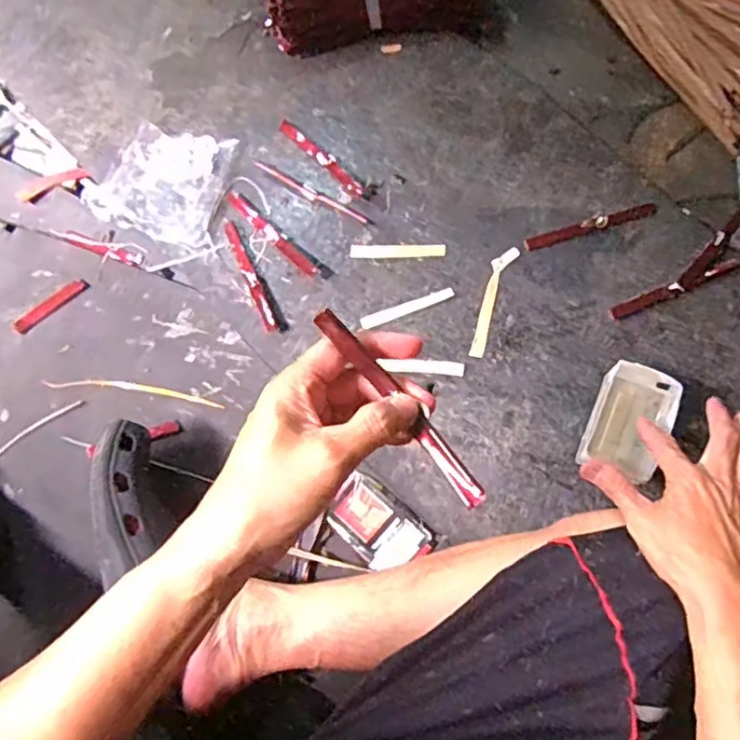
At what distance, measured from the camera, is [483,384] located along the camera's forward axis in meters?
0.61

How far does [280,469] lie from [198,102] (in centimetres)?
59.2

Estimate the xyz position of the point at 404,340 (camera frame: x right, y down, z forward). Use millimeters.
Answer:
(20, -17, 360)

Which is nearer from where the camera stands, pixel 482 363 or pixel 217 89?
pixel 482 363

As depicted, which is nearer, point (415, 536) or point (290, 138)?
point (415, 536)

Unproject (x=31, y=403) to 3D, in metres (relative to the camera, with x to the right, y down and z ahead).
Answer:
(-0.336, 0.034, 0.652)

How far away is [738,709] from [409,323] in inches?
16.70

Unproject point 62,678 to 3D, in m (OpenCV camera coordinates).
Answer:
(-0.144, 0.147, 0.303)

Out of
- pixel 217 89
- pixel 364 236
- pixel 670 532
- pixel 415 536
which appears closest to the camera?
pixel 670 532

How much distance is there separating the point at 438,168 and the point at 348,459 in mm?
476

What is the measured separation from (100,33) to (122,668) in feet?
2.49

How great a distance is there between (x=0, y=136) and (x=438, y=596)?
0.73 metres

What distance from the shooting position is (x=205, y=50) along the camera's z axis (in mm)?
785

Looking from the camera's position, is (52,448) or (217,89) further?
(217,89)

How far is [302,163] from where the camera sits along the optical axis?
71.0cm

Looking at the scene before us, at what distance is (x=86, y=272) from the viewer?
26.77 inches

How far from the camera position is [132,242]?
0.71 meters

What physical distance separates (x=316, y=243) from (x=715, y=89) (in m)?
0.49

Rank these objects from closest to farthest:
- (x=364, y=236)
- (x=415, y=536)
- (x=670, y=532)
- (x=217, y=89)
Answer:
1. (x=670, y=532)
2. (x=415, y=536)
3. (x=364, y=236)
4. (x=217, y=89)

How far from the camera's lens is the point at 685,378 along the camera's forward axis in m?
0.59

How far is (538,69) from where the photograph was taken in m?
0.72

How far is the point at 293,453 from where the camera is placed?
0.31 m

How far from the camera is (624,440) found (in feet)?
1.85
